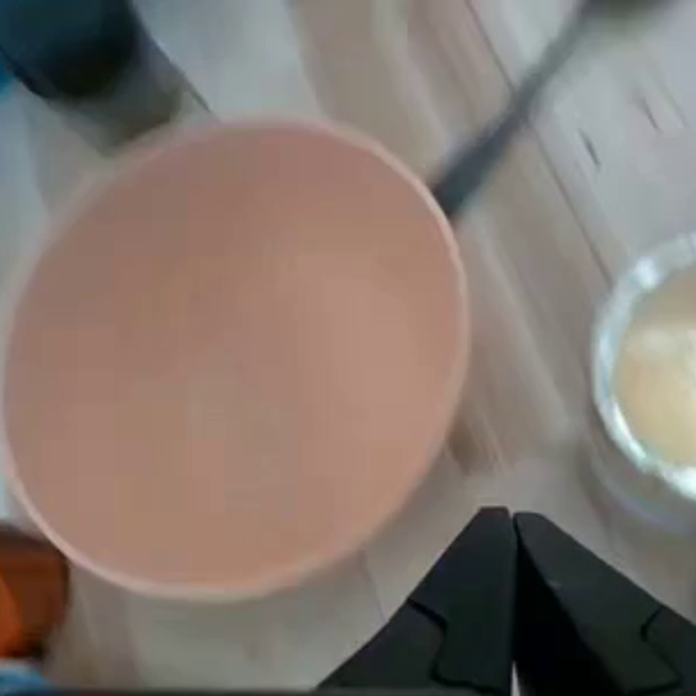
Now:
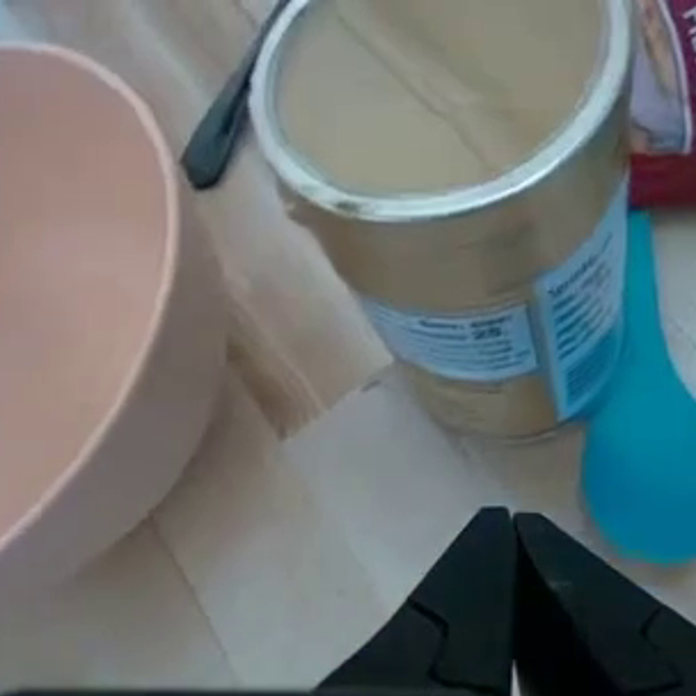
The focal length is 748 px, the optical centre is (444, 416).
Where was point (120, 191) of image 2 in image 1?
[390, 252]
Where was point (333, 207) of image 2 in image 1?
[645, 467]
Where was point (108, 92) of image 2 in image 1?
[423, 204]
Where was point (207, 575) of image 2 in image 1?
[386, 571]
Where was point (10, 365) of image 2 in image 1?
[253, 352]
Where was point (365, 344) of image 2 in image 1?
[549, 416]
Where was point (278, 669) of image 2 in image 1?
hidden
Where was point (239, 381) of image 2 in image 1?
hidden
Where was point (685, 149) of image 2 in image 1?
out of view
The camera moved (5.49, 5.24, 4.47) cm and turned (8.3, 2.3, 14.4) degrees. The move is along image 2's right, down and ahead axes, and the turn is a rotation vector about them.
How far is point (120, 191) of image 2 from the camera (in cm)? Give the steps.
In image 1: (390, 252)
Lens distortion: small
Without the rotation = (390, 252) rotated by (-8.3, -2.3, -14.4) degrees = (336, 383)
Shift in x = 336 − 120 = 216 px
Pixels from centre = 336 − 444 = -108 px
Depth = (focal length × move right − pixels from centre × move ahead) / shift = (748 × 5.49 − (-108) × 4.47) / 216 = (4106.52 − (-482.76)) / 216 = 4589.28 / 216 = 21.2 cm
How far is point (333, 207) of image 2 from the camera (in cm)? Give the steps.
In image 1: (645, 467)
Lens distortion: small
Without the rotation = (645, 467) rotated by (-8.3, -2.3, -14.4) degrees = (636, 527)
Shift in y = 527 − 207 = 320 px
Pixels from centre = 527 − 416 = 111 px
Depth = (focal length × move down − pixels from centre × move ahead) / shift = (748 × 5.24 − 111 × 4.47) / 320 = (3919.52 − 496.17) / 320 = 3423.35 / 320 = 10.7 cm
